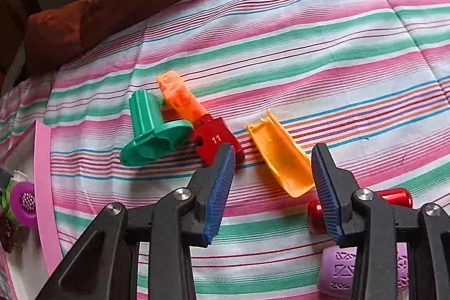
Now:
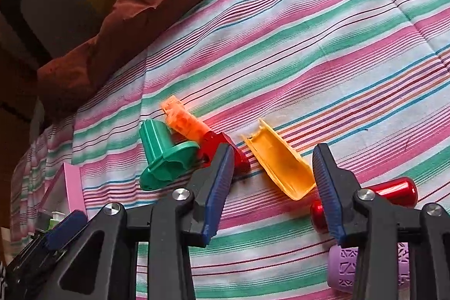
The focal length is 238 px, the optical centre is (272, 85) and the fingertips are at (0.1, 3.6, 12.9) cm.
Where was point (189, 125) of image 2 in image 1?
[188, 103]
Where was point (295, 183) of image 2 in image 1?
[292, 180]
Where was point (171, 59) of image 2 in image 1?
[174, 34]
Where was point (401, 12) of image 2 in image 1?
[410, 37]
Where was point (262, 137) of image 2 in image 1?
[262, 129]
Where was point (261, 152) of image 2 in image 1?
[260, 144]
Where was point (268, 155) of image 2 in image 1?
[266, 148]
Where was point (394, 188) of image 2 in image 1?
[391, 196]
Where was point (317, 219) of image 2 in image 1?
[315, 217]
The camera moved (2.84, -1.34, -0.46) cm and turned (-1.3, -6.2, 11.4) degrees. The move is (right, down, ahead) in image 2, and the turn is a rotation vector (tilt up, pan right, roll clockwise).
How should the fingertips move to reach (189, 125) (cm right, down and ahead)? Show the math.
Match in image 1: (188, 103)
Lens distortion: small
Without the rotation = (188, 103) rotated by (1.3, 6.2, -11.4) degrees = (220, 110)
Parallax in x = 220 − 189 = 31 px
Pixels from centre = 220 − 272 = -52 px
Depth = (focal length × move right − pixels from centre × move ahead) ÷ parallax = (238 × 2.84 − (-52) × (-0.46)) ÷ 31 = (675.92 − 23.92) ÷ 31 = 652 ÷ 31 = 21.0 cm
Right of the camera ≈ -7.7 cm
Down from the camera ≈ 3.7 cm
From the fingertips = (right, down, depth) − fingertips = (-7.7, 3.7, 21.0) − (0.1, 3.6, 12.9) = (-7.8, 0.1, 8.1) cm
Would closing now pinch that exact spot? no
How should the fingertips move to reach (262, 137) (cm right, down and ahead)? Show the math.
Match in image 1: (262, 129)
Lens distortion: small
Without the rotation = (262, 129) rotated by (1.3, 6.2, -11.4) degrees = (296, 122)
Parallax in x = 296 − 262 = 34 px
Pixels from centre = 296 − 272 = 24 px
Depth = (focal length × move right − pixels from centre × move ahead) ÷ parallax = (238 × 2.84 − 24 × (-0.46)) ÷ 34 = (675.92 − (-11.04)) ÷ 34 = 686.96 ÷ 34 = 20.2 cm
Right of the camera = (x − centre x) × depth ÷ focal length = (262 − 272) × 20.2 ÷ 238 = -0.8 cm
Down from the camera = (y − centre y) × depth ÷ focal length = (137 − 85) × 20.2 ÷ 238 = 4.4 cm
From the fingertips = (right, down, depth) − fingertips = (-0.8, 4.4, 20.2) − (0.1, 3.6, 12.9) = (-0.9, 0.8, 7.3) cm
Would closing now pinch that exact spot? no
